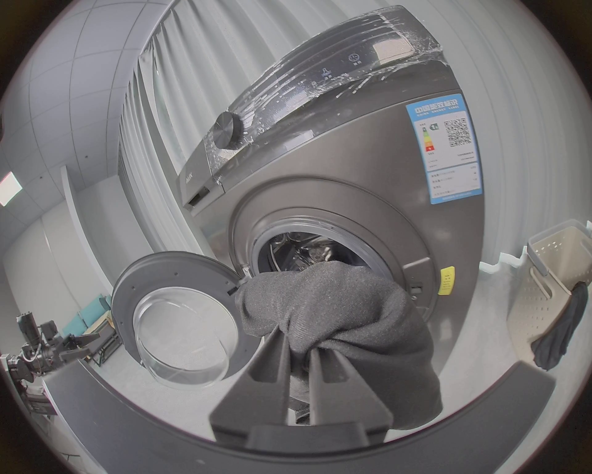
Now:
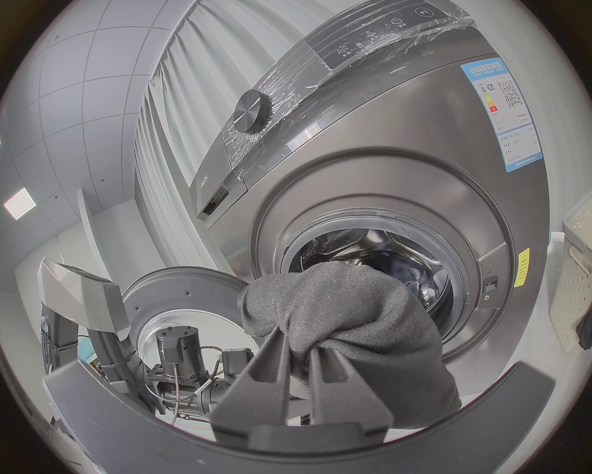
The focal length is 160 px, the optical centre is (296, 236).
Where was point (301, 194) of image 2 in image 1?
[265, 201]
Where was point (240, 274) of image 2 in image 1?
[219, 255]
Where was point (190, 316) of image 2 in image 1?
[177, 293]
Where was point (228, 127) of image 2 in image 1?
[209, 137]
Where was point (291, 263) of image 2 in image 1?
[260, 251]
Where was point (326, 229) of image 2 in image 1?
[284, 230]
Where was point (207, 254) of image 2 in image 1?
[190, 233]
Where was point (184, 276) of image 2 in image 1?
[173, 259]
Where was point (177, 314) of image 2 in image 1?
[166, 292]
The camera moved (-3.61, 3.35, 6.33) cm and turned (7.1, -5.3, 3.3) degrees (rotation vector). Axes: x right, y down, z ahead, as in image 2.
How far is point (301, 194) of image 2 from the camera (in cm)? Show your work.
In image 1: (265, 201)
Lens distortion: small
With the camera's turn undone = (265, 201) rotated by (-7.1, 5.3, -3.3) degrees = (279, 223)
Disparity in y = 223 − 194 = 29 px
Pixels from centre = 223 − 236 = -13 px
Depth = (focal length × move down − pixels from centre × move ahead) / disparity = (160 × 3.35 − (-13) × 6.33) / 29 = (536 − (-82.29)) / 29 = 618.29 / 29 = 21.3 cm
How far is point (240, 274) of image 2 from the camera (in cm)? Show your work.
In image 1: (219, 255)
Lens distortion: small
With the camera's turn undone = (219, 255) rotated by (-7.1, 5.3, -3.3) degrees = (237, 278)
Disparity in y = 278 − 274 = 4 px, too small to triangulate
Depth ≈ 39.6 cm
